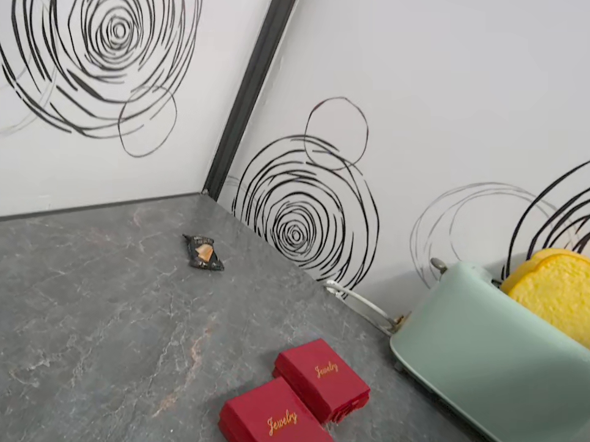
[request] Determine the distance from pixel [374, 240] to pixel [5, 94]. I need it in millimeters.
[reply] 602 millimeters.
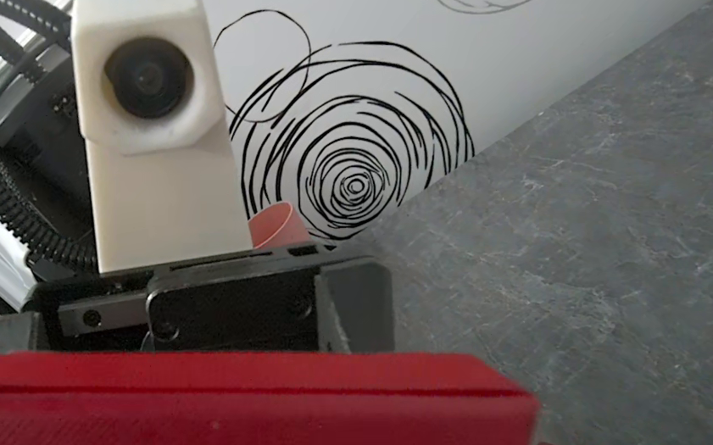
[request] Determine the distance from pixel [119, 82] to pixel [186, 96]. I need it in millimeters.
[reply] 17 millimeters.
